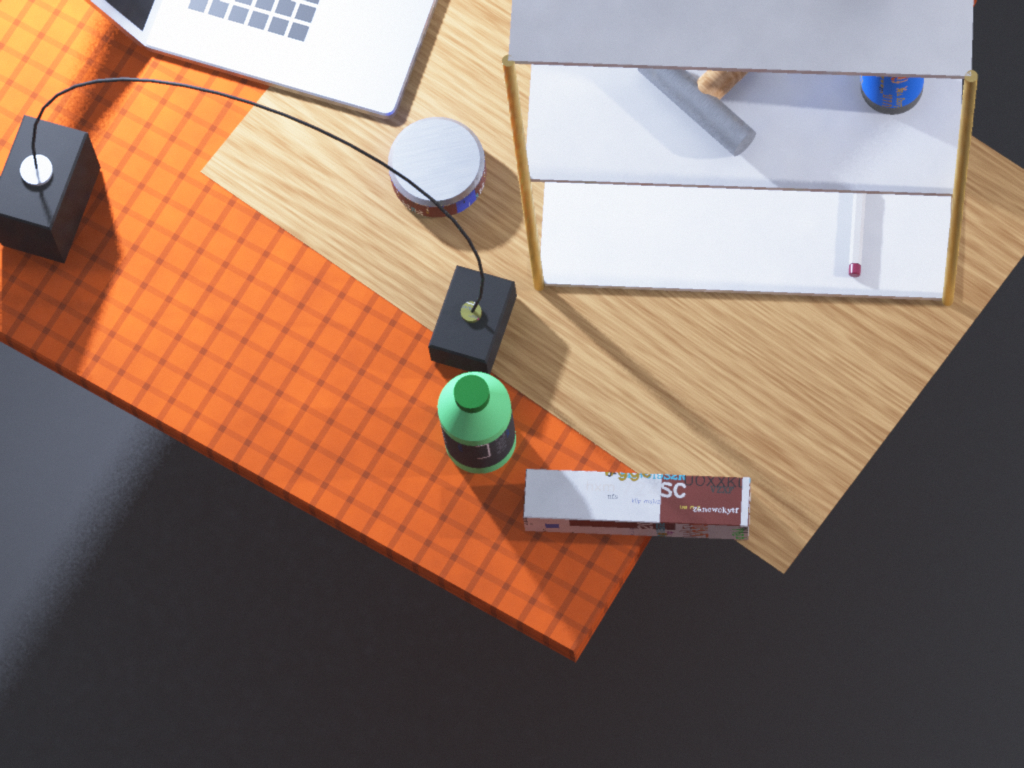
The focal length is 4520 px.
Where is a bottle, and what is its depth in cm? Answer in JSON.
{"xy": [477, 422], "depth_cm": 380.8}
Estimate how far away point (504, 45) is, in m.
4.03
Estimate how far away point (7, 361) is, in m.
4.74
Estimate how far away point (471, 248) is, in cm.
379.2
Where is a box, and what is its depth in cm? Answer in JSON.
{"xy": [637, 504], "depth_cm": 384.3}
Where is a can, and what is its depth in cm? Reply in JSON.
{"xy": [438, 166], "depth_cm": 396.0}
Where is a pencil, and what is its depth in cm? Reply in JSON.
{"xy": [857, 235], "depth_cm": 393.8}
